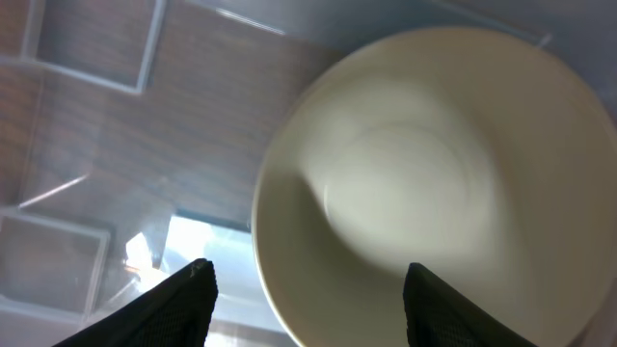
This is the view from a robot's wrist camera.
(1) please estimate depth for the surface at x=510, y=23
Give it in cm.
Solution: 23 centimeters
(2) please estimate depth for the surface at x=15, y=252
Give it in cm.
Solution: 22 centimeters
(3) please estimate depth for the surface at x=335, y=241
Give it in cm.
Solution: 21 centimeters
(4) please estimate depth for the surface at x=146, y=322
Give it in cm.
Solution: 6 centimeters
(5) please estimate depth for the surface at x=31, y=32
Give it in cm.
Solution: 20 centimeters
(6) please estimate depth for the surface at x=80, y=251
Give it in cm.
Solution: 22 centimeters
